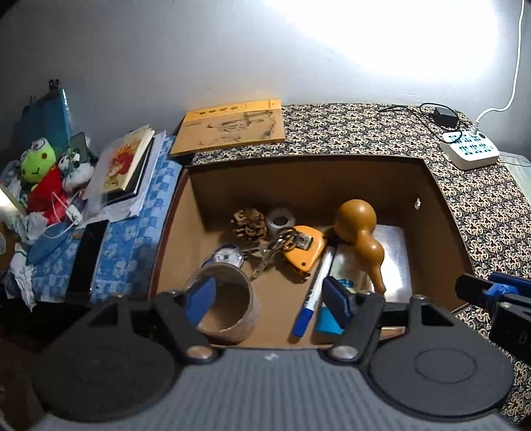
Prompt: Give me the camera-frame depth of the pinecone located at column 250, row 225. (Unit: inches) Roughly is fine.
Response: 13 in

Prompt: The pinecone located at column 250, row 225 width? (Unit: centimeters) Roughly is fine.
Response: 5 cm

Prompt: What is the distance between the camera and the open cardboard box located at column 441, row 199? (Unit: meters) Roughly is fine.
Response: 0.24 m

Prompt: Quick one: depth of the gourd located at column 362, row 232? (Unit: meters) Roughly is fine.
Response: 0.29 m

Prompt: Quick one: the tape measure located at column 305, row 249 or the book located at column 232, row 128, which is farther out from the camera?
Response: the book

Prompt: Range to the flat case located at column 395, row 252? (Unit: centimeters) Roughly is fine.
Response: 29 cm

